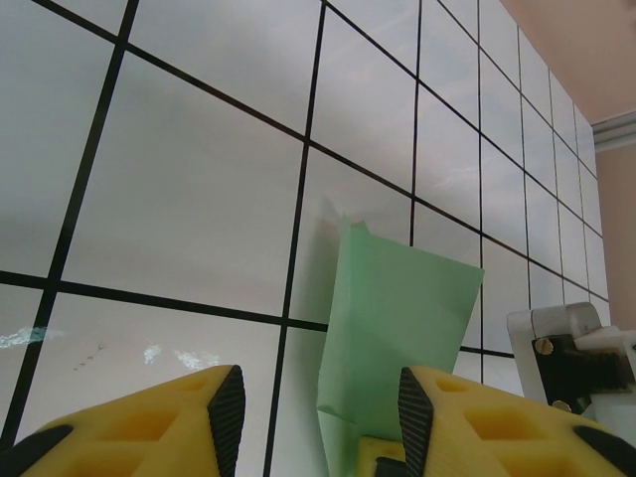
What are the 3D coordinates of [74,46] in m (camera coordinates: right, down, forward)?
(-0.092, -0.074, 0.147)

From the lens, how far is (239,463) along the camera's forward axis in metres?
0.168

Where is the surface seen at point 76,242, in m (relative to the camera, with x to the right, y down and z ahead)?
(-0.086, 0.001, 0.139)

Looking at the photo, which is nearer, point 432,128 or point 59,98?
point 59,98

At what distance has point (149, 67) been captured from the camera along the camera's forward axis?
0.166 m

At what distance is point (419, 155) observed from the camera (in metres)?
0.295

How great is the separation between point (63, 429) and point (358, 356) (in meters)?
0.155

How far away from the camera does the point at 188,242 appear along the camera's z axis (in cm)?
16.6

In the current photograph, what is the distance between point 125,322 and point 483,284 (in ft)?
0.927

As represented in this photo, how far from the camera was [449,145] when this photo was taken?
326mm

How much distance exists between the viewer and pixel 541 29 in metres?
0.501

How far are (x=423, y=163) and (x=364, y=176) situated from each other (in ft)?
0.237

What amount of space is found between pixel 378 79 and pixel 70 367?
0.244 metres

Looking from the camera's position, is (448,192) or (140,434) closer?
(140,434)

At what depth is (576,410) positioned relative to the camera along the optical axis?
127 mm

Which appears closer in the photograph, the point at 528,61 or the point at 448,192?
the point at 448,192

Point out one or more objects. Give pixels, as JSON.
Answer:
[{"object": "plane", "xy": [397, 309]}]

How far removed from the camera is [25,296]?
127mm
